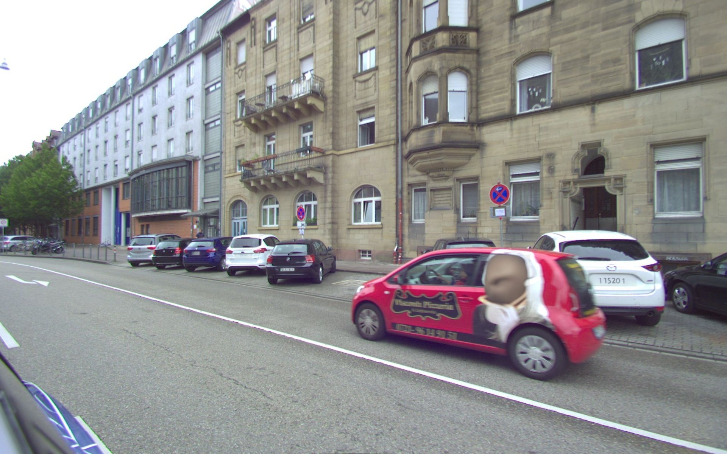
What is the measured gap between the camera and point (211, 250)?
52.2ft

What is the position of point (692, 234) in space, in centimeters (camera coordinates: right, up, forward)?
(915, -24, 1032)

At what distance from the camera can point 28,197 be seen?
140 ft

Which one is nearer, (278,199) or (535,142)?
(535,142)

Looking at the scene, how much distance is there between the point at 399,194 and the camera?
16778 millimetres

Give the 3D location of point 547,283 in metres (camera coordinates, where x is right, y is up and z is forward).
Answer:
(2.08, -0.62, 4.14)

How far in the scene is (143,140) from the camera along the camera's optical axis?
37.2 meters

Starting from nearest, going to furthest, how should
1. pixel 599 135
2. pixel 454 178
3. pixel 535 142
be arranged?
pixel 599 135 → pixel 535 142 → pixel 454 178

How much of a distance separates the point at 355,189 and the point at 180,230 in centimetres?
1950

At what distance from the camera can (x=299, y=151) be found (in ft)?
62.3

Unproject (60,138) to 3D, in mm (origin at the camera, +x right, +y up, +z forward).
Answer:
(-50164, 14354, 63681)

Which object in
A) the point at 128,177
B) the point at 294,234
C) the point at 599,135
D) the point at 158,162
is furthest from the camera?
the point at 128,177

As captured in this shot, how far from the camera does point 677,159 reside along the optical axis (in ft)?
35.8

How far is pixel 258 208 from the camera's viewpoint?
2326cm

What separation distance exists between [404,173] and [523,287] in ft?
37.3

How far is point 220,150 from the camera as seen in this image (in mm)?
27103

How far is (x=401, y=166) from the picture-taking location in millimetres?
16705

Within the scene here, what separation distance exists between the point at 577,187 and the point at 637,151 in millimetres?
1845

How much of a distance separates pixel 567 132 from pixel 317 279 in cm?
940

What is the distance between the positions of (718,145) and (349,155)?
13380mm

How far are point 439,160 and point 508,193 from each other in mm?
4469

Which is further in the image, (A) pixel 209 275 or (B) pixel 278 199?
(B) pixel 278 199

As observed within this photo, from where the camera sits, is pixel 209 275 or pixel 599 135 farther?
pixel 209 275
